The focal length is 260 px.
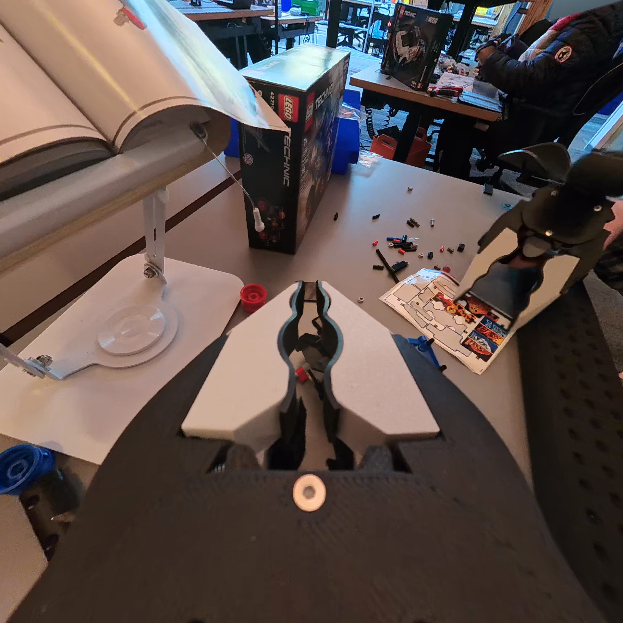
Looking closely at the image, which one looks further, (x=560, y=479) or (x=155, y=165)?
(x=560, y=479)

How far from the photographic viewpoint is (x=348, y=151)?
515mm

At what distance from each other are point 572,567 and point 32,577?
365mm

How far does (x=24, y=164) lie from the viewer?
110 millimetres

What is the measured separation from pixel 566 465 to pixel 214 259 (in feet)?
1.41

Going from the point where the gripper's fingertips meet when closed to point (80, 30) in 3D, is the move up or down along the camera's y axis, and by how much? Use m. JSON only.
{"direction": "up", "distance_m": 0.119}

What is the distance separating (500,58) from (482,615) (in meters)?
1.99

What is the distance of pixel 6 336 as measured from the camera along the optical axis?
265 millimetres

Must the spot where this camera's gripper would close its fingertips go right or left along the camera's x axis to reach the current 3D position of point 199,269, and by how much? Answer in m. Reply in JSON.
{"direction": "left", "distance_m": 0.147}

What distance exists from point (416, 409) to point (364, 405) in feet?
0.04

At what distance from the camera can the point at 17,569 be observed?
169 millimetres

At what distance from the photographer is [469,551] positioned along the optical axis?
42 mm

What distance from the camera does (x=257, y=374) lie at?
7.9 cm

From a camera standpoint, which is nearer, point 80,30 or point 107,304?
point 80,30

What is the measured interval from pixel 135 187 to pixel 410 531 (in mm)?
210

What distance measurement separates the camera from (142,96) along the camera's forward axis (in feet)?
0.44

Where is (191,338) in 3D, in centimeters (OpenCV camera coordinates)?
(-12.8, 2.9, 28.0)

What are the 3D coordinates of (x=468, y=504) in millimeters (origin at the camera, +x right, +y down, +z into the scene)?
(31, 38, 51)

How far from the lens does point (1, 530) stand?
0.18m

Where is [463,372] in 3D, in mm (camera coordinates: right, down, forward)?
(170, 68, 293)

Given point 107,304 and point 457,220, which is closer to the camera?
point 107,304

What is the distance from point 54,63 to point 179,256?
24.2cm

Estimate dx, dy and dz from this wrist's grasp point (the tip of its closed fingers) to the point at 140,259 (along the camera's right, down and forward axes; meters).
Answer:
(-0.225, -0.052, 0.191)

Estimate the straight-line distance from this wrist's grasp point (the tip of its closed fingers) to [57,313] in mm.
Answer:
309

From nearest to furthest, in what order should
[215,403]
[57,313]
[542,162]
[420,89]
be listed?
[215,403]
[57,313]
[542,162]
[420,89]

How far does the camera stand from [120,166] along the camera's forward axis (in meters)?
0.15

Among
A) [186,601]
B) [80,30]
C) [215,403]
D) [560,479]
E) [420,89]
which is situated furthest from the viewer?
[420,89]
